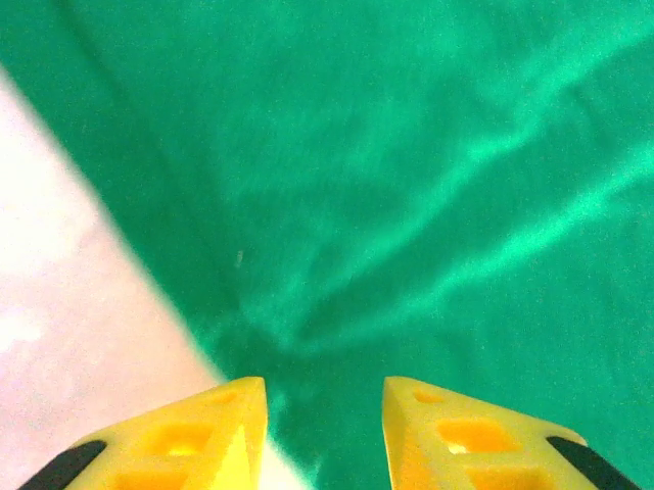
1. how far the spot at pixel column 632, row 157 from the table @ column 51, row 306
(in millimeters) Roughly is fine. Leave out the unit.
174
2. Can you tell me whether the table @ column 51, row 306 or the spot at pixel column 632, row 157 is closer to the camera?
table @ column 51, row 306
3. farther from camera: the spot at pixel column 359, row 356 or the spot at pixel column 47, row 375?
spot at pixel column 359, row 356
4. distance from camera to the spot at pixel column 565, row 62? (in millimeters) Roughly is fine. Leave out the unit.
120
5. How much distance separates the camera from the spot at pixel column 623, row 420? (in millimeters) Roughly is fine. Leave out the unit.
155
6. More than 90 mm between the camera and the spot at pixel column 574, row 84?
Yes
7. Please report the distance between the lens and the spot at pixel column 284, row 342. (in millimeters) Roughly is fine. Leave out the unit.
104
